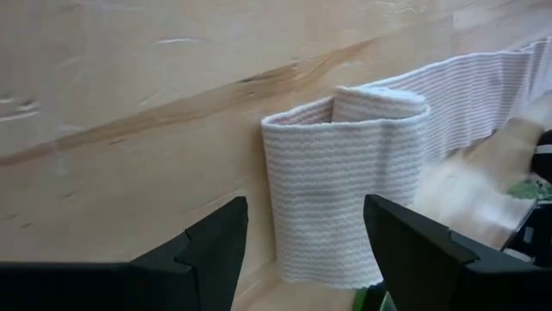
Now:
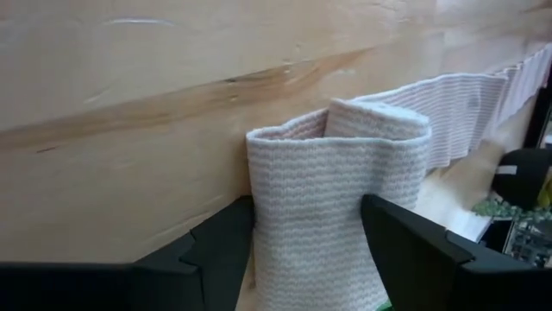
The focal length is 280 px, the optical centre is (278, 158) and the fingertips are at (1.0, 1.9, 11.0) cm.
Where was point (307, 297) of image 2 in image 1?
[320, 263]
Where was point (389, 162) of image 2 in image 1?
[391, 140]
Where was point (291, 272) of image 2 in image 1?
[305, 241]
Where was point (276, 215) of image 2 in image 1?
[289, 190]
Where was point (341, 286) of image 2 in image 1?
[352, 254]
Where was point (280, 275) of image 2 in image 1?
[295, 243]
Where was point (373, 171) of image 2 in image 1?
[379, 150]
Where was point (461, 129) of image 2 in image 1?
[482, 108]
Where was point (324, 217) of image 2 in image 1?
[333, 194]
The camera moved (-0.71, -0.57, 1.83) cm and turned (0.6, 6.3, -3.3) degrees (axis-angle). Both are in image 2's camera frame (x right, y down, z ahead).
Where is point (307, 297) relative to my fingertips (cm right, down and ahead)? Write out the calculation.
Match in image 1: (320, 263)
Lens distortion: small
With the camera's turn undone = (320, 263) rotated by (-0.6, -6.3, 3.3) degrees = (283, 267)
Parallax in y = 267 − 297 = -30 px
Pixels from centre = 267 − 158 = 109 px
Depth = (focal length × move down − pixels from centre × move ahead) / parallax = (280 × (-0.57) − 109 × 1.83) / (-30) = (-159.6 − 199.47) / (-30) = -359.07 / (-30) = 12.0 cm
Right of the camera = (x − centre x) × depth / focal length = (307 − 278) × 12.0 / 280 = 1.2 cm
Down from the camera = (y − centre y) × depth / focal length = (297 − 158) × 12.0 / 280 = 6.0 cm
From the fingertips = (right, down, depth) − fingertips = (1.2, 6.0, 12.0) − (1.0, 1.9, 11.0) = (0.2, 4.1, 1.0) cm
Is that point where the fingertips would close? no
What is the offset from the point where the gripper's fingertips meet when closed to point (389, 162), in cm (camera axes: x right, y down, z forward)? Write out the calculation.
Match in image 1: (391, 140)
Lens distortion: small
With the camera's turn undone = (391, 140) rotated by (-0.6, -6.3, 3.3) degrees = (357, 149)
Parallax in x = 357 − 389 = -32 px
Pixels from centre = 357 − 278 = 79 px
Depth = (focal length × move right − pixels from centre × move ahead) / parallax = (280 × (-0.71) − 79 × 1.83) / (-32) = (-198.8 − 144.57) / (-32) = -343.37 / (-32) = 10.7 cm
Right of the camera = (x − centre x) × depth / focal length = (389 − 278) × 10.7 / 280 = 4.2 cm
Down from the camera = (y − centre y) × depth / focal length = (162 − 158) × 10.7 / 280 = 0.2 cm
From the fingertips = (right, down, depth) − fingertips = (4.2, 0.2, 10.7) − (1.0, 1.9, 11.0) = (3.2, -1.7, -0.3) cm
Is that point where the fingertips would close? maybe
